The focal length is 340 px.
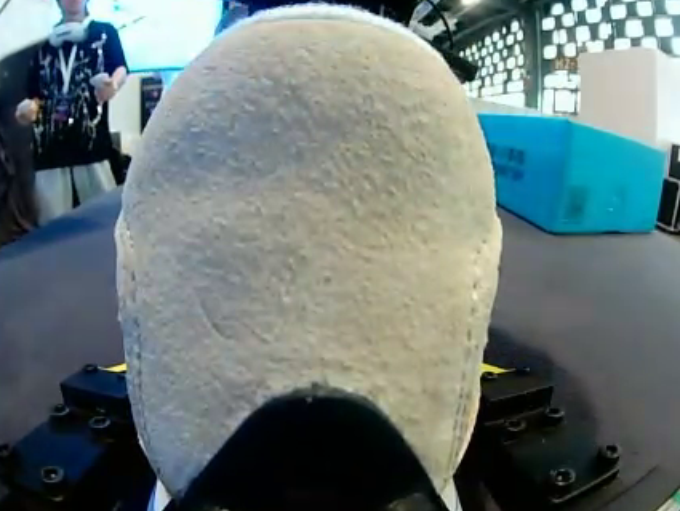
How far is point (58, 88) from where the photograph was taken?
0.894 m

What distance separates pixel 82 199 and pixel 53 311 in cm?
147.4

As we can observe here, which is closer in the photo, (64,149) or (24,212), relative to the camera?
(64,149)

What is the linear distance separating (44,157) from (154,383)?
1.594 m

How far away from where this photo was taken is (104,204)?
1.294ft

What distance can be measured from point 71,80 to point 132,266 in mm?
1547

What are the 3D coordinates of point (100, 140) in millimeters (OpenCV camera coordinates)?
(-1069, -503, 1163)

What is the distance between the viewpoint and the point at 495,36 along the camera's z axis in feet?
15.763

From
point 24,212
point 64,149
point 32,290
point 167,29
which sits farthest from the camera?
point 24,212

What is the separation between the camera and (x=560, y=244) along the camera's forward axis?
1.077 ft

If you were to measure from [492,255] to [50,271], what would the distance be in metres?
0.305

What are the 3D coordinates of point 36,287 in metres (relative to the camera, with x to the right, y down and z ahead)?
(-0.228, 0.031, 0.177)

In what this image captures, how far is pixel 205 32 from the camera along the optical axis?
147.4cm

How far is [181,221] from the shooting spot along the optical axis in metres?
0.046

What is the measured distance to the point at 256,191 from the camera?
4.5cm

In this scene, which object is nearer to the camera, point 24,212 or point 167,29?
point 167,29

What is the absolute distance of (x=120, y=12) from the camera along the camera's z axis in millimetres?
1177

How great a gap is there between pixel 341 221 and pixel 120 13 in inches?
82.04

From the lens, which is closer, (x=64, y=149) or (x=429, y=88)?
(x=429, y=88)

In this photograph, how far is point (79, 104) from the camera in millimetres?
994

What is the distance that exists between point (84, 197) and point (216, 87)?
165.5 cm

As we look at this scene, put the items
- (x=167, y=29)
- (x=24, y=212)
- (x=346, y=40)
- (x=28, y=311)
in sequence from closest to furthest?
(x=346, y=40)
(x=28, y=311)
(x=167, y=29)
(x=24, y=212)

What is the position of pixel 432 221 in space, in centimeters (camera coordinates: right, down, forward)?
(1.4, -0.5, 4.9)
